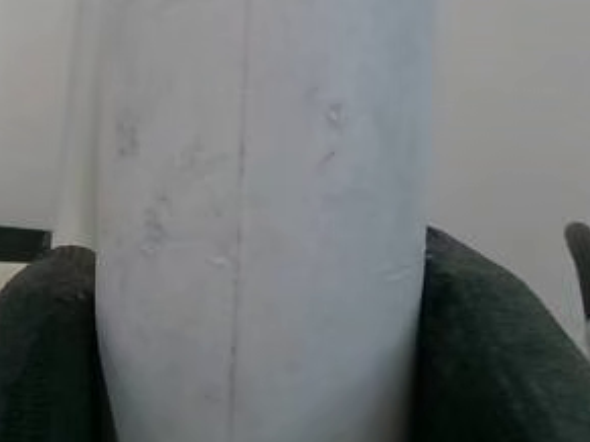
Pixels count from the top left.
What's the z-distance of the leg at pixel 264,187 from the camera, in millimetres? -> Around 65 mm.
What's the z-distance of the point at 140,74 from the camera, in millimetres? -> Around 66 mm.
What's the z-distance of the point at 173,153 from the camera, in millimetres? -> Around 65 mm.
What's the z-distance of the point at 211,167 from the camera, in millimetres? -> Around 65 mm.
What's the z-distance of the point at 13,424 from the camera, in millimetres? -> Around 59 mm.
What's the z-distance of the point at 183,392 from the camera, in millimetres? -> Around 68 mm.
